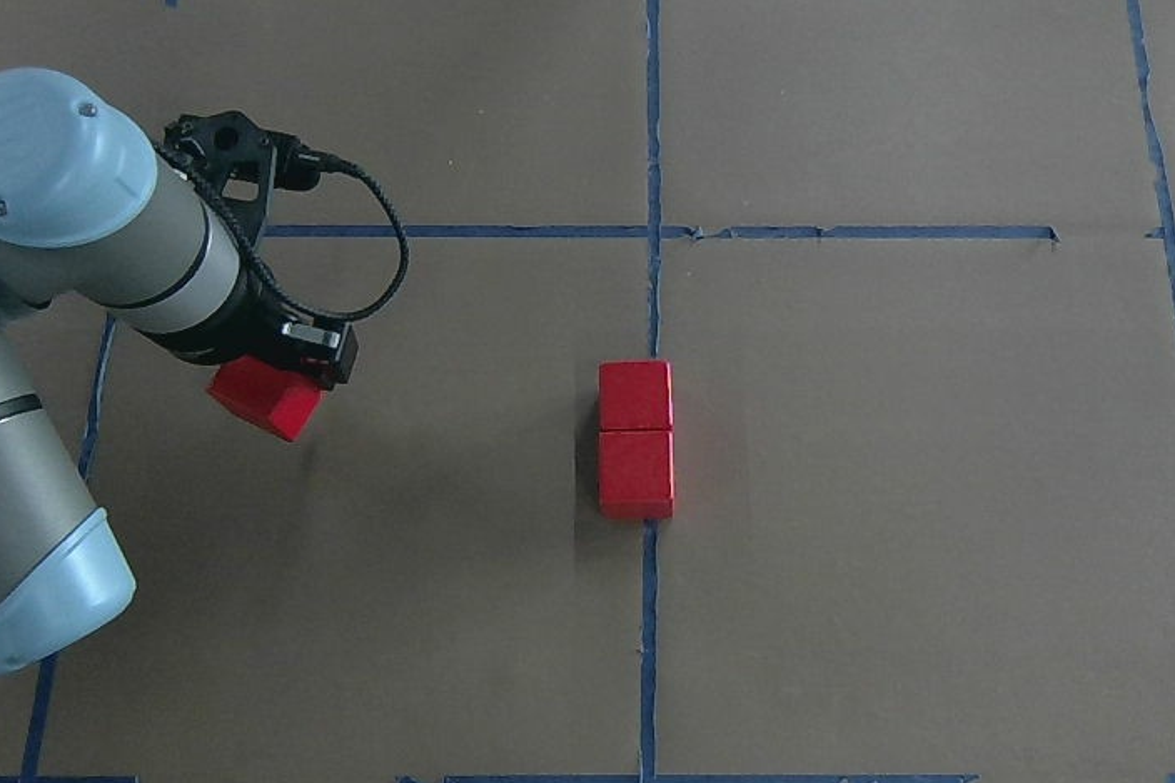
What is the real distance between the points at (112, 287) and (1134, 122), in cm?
75.6
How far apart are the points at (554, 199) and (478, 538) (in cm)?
27.0
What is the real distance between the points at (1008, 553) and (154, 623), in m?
0.587
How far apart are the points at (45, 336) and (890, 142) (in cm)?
65.8
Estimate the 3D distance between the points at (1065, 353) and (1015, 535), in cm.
14.5
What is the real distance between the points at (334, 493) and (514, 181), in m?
0.275
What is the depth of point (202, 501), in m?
0.820
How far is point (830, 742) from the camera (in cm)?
76.5
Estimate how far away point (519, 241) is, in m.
0.893
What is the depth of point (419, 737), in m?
0.764
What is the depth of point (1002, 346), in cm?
86.5
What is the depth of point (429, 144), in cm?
92.7
